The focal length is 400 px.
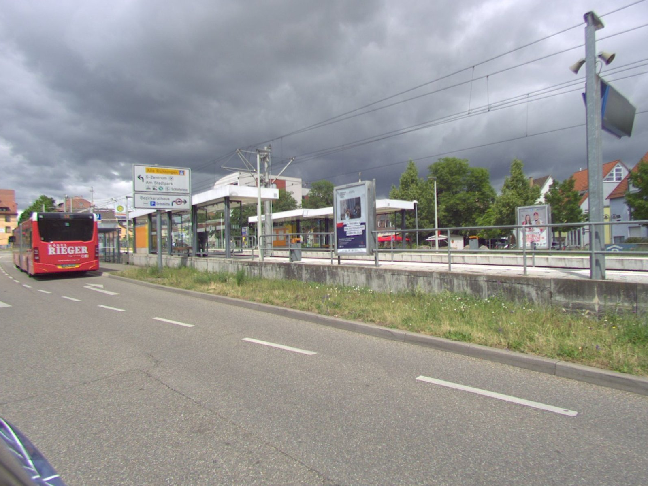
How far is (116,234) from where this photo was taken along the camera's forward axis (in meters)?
29.5

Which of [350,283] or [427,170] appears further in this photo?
[427,170]

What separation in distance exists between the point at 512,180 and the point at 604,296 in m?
22.3

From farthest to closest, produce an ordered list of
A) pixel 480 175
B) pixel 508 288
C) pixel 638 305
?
pixel 480 175 > pixel 508 288 > pixel 638 305

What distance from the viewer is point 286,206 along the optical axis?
158 feet

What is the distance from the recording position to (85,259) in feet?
63.4

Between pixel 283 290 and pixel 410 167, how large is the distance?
25.4 metres

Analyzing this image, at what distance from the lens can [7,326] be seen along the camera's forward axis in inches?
340

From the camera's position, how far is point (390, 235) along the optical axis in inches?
381

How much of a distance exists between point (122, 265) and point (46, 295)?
1463 centimetres

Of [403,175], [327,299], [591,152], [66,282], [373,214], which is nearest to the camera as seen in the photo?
[591,152]

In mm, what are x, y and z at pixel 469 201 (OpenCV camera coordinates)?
(21142, -5910, 57914)

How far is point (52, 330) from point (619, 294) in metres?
9.88

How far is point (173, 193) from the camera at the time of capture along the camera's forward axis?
61.2ft

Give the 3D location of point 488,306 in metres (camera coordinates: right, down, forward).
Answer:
(2.97, 1.11, 7.19)

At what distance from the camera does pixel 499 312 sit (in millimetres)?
6665

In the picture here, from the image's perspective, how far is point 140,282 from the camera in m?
16.4

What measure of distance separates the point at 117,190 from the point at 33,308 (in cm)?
740

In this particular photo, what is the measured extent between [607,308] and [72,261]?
2051 cm

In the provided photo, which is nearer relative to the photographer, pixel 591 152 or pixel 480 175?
pixel 591 152

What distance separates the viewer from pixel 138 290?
15.0m

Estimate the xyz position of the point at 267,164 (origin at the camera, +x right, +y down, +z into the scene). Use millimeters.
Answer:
(-3414, -4680, 24832)
